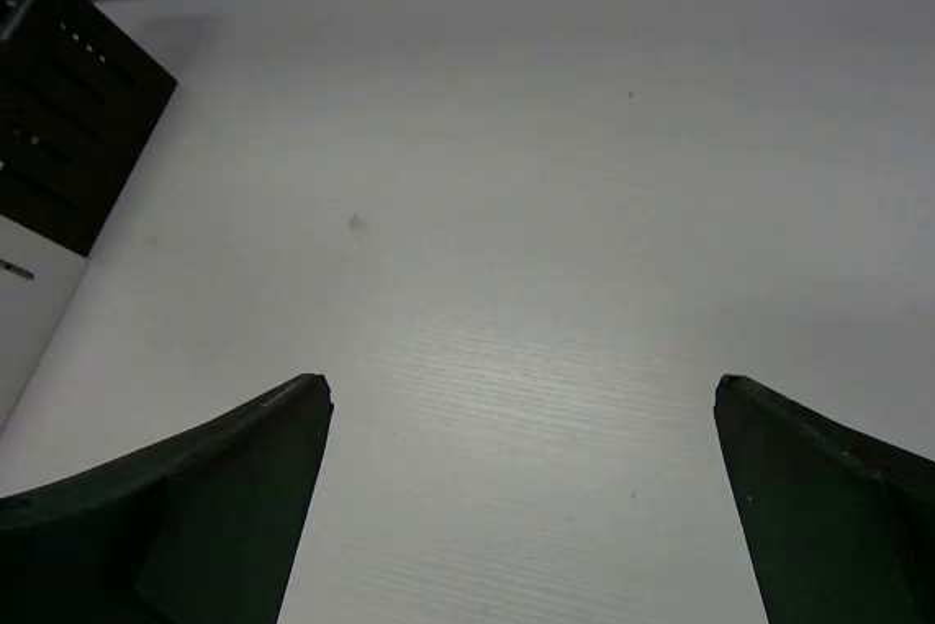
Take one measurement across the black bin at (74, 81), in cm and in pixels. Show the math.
Actual span ≈ 20.5 cm
Edge pixels: (88, 2), (88, 253)
Span in pixels = 253 - 2 = 251 px
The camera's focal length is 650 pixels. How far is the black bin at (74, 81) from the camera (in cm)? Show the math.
Depth = focal length × actual span / span in pixels = 650 × 20.5 / 251 = 53.1 cm
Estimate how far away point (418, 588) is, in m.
0.35
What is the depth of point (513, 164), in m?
0.45
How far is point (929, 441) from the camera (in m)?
0.30
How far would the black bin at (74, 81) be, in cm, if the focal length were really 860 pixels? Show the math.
Depth = focal length × actual span / span in pixels = 860 × 20.5 / 251 = 70.2 cm
